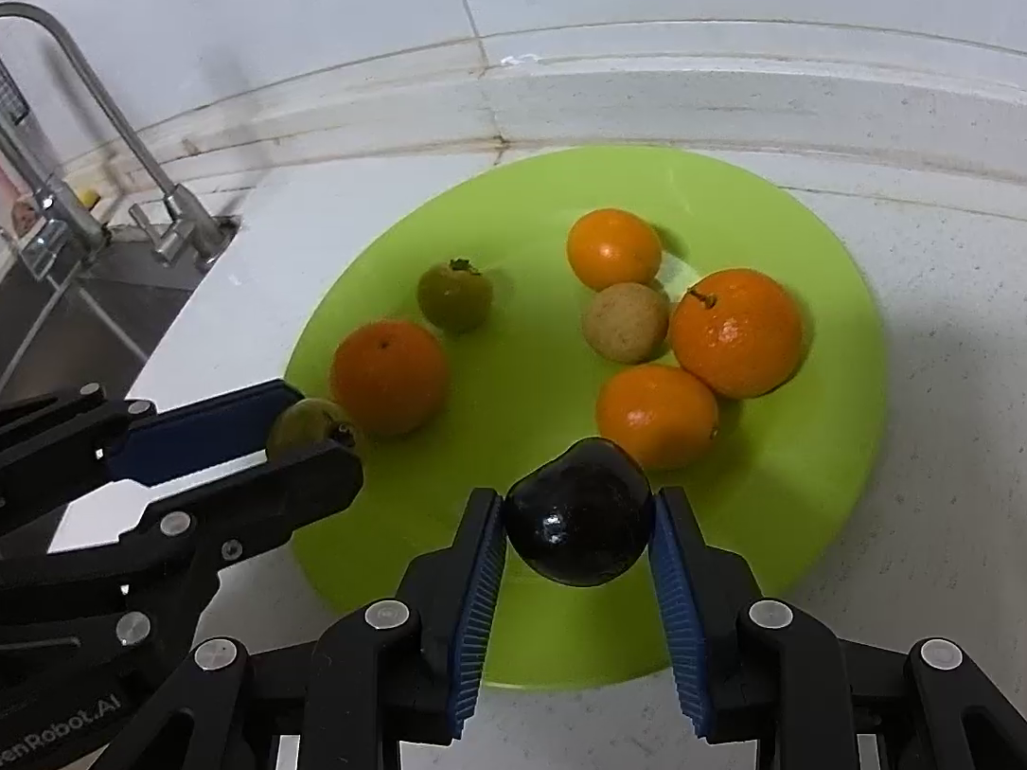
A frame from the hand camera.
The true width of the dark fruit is 29 mm.
